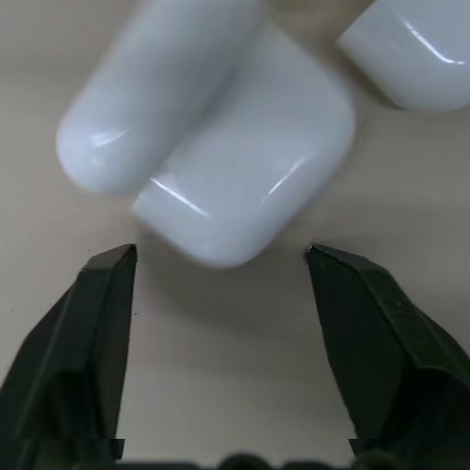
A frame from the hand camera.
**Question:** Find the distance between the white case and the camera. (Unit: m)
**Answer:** The white case sits about 0.076 meters away.

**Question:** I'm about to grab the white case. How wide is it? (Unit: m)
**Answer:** Roughly 0.026 meters.

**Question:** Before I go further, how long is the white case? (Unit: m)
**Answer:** Approximately 0.046 meters.

